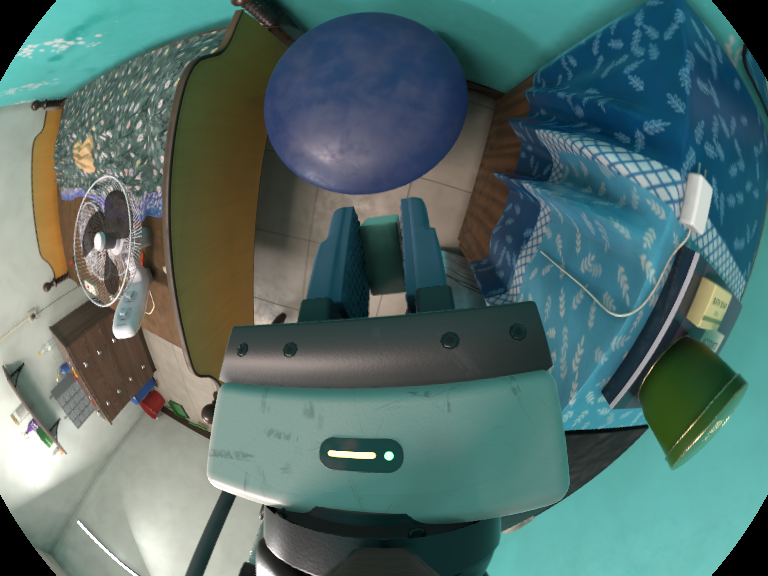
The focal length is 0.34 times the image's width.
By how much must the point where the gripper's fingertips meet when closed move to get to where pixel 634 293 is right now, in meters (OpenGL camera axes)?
(0.284, -0.034, -0.074)

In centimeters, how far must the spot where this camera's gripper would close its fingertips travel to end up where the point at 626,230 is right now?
30.0

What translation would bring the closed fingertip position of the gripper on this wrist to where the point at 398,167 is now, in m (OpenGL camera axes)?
(0.026, 0.188, -0.308)

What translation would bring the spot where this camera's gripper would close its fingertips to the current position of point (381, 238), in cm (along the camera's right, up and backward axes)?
(-0.1, -0.5, 1.0)

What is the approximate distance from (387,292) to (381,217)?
0.04 metres

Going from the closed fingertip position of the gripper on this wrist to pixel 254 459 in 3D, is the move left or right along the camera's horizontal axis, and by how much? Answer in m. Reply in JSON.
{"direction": "left", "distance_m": 0.033}

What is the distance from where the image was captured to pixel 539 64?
46.1 cm

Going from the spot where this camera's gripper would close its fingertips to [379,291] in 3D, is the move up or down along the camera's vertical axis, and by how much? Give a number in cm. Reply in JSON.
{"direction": "down", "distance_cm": 3.0}

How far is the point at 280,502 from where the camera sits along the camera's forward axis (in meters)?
0.04

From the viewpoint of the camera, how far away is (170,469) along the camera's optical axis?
1619 millimetres

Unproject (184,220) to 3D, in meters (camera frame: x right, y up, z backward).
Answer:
(-0.464, 0.157, -0.474)

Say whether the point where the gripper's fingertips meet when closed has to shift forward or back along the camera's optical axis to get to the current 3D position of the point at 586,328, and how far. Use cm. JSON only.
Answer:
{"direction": "forward", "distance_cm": 14.4}

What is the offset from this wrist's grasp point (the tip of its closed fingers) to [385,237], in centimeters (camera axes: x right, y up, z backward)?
(0.1, -0.5, 1.0)

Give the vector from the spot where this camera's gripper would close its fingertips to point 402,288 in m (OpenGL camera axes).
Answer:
(0.009, -0.028, 0.000)

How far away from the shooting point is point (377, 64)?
1.134 feet

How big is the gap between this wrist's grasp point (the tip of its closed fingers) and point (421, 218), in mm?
31

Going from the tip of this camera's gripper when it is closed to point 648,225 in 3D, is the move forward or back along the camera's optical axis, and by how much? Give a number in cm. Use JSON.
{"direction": "forward", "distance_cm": 5.5}

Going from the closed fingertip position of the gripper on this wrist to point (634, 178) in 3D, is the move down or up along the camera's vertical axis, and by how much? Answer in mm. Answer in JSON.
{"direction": "up", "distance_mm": 103}

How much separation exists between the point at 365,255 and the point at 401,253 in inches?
0.67

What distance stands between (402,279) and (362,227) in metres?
0.03
